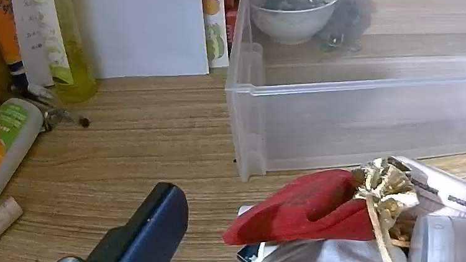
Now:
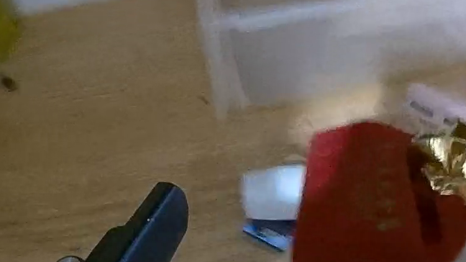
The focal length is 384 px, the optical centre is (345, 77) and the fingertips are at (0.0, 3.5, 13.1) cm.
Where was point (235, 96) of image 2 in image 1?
[258, 157]
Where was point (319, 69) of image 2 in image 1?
[336, 147]
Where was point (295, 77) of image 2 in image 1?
[313, 150]
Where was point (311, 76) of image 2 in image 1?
[328, 152]
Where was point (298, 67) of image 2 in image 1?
[316, 142]
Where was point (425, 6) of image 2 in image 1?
[438, 91]
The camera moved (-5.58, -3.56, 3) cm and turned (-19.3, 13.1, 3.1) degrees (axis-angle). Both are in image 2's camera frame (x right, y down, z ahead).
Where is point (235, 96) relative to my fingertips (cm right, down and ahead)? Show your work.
Match in image 1: (258, 157)
Lens distortion: small
With the camera's turn undone = (258, 157) rotated by (19.3, -13.1, -3.1) degrees = (162, 34)
Disparity in x = 162 - 235 = -73 px
Pixels from centre = 162 - 345 = -183 px
Depth = (focal length · move right - pixels from centre · move ahead) / disparity = (384 · (-5.58) - (-183) · 3) / (-73) = (-2142.72 - (-549)) / (-73) = -1593.72 / (-73) = 21.8 cm
Right of the camera ≈ -6.5 cm
Down from the camera ≈ 1.1 cm
From the fingertips = (right, down, depth) - fingertips = (-6.5, 1.1, 21.8) - (0.0, 3.5, 13.1) = (-6.5, -2.4, 8.7) cm
Would closing now pinch that exact spot? no
